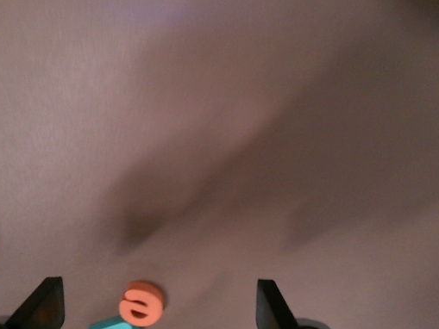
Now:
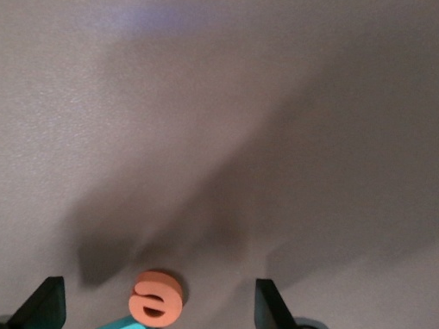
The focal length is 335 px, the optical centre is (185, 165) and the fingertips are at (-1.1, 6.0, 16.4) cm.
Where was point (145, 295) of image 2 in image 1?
[133, 300]
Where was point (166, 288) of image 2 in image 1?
[151, 296]
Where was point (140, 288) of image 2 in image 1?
[129, 295]
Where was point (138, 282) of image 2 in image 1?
[128, 290]
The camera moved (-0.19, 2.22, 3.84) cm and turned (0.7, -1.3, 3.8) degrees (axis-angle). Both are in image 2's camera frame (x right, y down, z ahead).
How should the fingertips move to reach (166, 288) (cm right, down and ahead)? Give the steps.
Same point in image 1: (151, 296)
Lens distortion: small
With the camera's turn undone = (151, 296) rotated by (-0.7, 1.3, -3.8) degrees = (167, 302)
Shift in y = 302 − 288 = 14 px
Pixels from centre = 302 − 165 = 137 px
Depth = (focal length × move down − pixels from centre × move ahead) ÷ shift = (335 × 2.22 − 137 × 3.84) ÷ 14 = (743.7 − 526.08) ÷ 14 = 217.62 ÷ 14 = 15.5 cm
Right of the camera = (x − centre x) × depth ÷ focal length = (166 − 185) × 15.5 ÷ 335 = -0.9 cm
Down from the camera = (y − centre y) × depth ÷ focal length = (288 − 165) × 15.5 ÷ 335 = 5.7 cm
Offset = (right, down, depth) − fingertips = (-0.9, 5.7, 15.5) − (-1.1, 6.0, 16.4) = (0.2, -0.3, -0.9) cm
If I closed now, would that point be between the fingertips? yes
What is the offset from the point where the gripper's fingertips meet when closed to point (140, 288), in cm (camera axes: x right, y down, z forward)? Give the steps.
Same point in image 1: (129, 295)
Lens distortion: small
With the camera's turn undone = (129, 295) rotated by (-0.7, 1.3, -3.8) degrees = (145, 302)
Shift in y = 302 − 288 = 14 px
Pixels from centre = 302 − 165 = 137 px
Depth = (focal length × move down − pixels from centre × move ahead) ÷ shift = (335 × 2.22 − 137 × 3.84) ÷ 14 = (743.7 − 526.08) ÷ 14 = 217.62 ÷ 14 = 15.5 cm
Right of the camera = (x − centre x) × depth ÷ focal length = (140 − 185) × 15.5 ÷ 335 = -2.1 cm
Down from the camera = (y − centre y) × depth ÷ focal length = (288 − 165) × 15.5 ÷ 335 = 5.7 cm
Offset = (right, down, depth) − fingertips = (-2.1, 5.7, 15.5) − (-1.1, 6.0, 16.4) = (-1.0, -0.3, -0.9) cm
If I closed now, would that point be between the fingertips? yes
